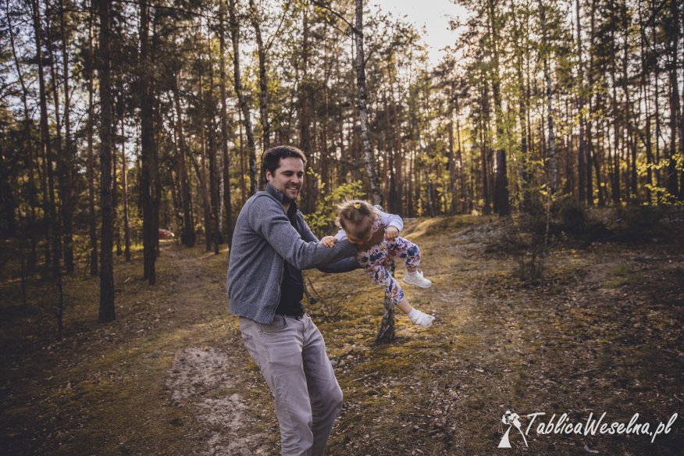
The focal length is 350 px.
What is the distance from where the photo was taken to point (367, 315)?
311 inches

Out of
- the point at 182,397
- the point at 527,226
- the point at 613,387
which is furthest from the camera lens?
the point at 527,226

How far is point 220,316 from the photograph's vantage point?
921 cm

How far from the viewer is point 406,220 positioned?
2589cm

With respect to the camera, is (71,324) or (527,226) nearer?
(71,324)

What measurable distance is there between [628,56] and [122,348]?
79.2ft

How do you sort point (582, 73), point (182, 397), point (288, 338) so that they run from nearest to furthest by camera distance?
point (288, 338) < point (182, 397) < point (582, 73)

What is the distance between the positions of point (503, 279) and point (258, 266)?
858cm

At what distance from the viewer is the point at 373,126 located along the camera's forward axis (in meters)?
24.2

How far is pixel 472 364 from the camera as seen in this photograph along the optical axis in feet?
16.8

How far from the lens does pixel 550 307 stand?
6984 millimetres

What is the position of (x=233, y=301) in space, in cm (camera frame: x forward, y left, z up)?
(239, 73, -49)

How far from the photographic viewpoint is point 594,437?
3377 millimetres

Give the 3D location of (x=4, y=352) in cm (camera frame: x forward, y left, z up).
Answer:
(760, 728, -269)

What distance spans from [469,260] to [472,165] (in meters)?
25.5

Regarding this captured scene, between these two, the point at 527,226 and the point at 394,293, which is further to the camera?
the point at 527,226

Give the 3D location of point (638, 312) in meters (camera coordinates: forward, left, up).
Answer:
(5.89, -4.95, -1.42)

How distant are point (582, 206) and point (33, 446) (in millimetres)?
15082

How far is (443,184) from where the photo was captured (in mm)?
33312

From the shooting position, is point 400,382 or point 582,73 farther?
point 582,73

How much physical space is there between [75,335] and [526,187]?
43.7 ft

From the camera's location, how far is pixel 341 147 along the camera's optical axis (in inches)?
997

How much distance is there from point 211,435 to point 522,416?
11.5 ft
